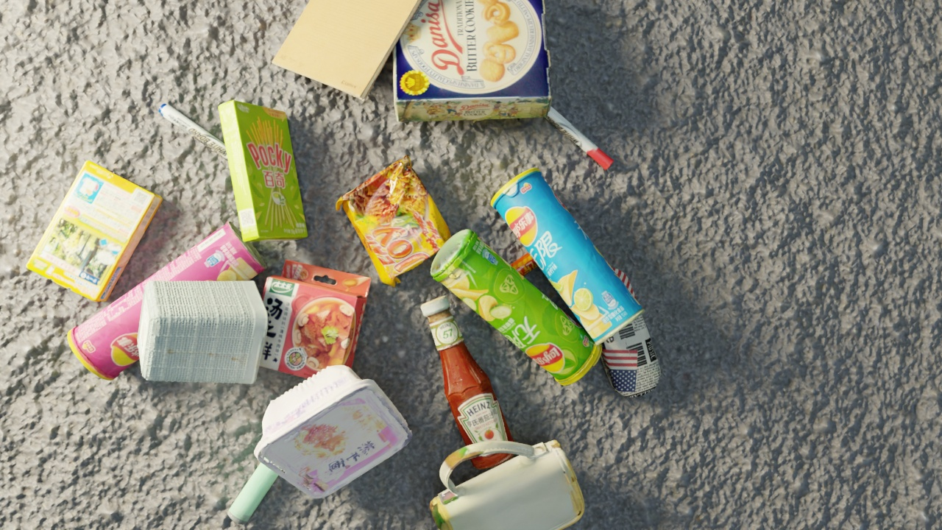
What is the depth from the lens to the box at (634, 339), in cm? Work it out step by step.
Edge pixels: (614, 268), (653, 387)
Actual size across the view ≈ 15.6 cm
Size in the image = √((653 - 614)² + (387 - 268)²) = 125 px
Focal length ≈ 680 px
Distance from the camera = focal length × actual size / size in the image = 680 × 15.6 / 125 = 84.9 cm
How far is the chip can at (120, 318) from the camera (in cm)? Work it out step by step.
Edge pixels: (80, 362), (251, 245)
Actual size across the view ≈ 23.3 cm
Size in the image = √((251 - 80)² + (362 - 245)²) = 207 px
Distance from the camera = focal length × actual size / size in the image = 680 × 23.3 / 207 = 76.5 cm
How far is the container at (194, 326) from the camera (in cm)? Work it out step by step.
Edge pixels: (138, 331), (266, 331)
Actual size across the view ≈ 13.5 cm
Size in the image = 266 - 138 = 128 px
Distance from the camera = focal length × actual size / size in the image = 680 × 13.5 / 128 = 71.7 cm
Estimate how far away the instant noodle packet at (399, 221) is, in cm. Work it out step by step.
Edge pixels: (368, 178), (421, 263)
Actual size across the view ≈ 12.0 cm
Size in the image = √((421 - 368)² + (263 - 178)²) = 100 px
Distance from the camera = focal length × actual size / size in the image = 680 × 12.0 / 100 = 81.6 cm
